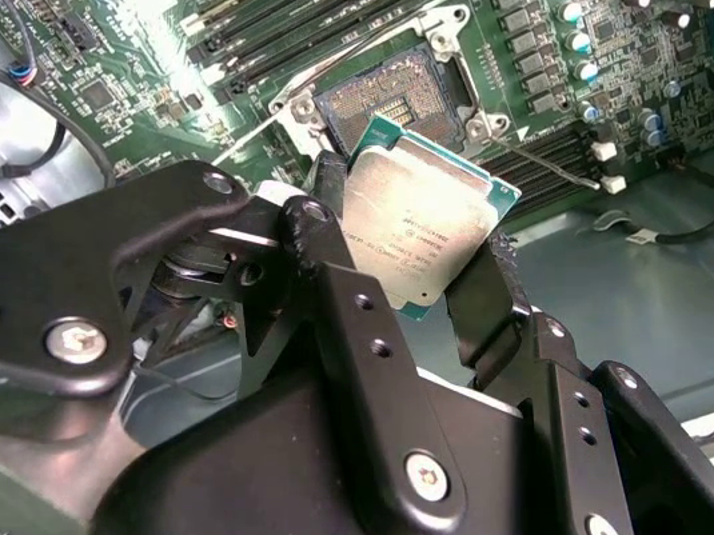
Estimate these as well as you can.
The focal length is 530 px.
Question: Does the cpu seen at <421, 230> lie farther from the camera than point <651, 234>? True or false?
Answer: false

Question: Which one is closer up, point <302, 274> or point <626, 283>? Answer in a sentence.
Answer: The nearer one is point <302, 274>.

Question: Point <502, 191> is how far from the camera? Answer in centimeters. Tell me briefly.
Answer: Around 14.4 centimeters.

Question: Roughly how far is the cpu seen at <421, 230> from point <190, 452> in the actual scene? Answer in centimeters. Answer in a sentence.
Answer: My estimate is 9.6 centimeters.

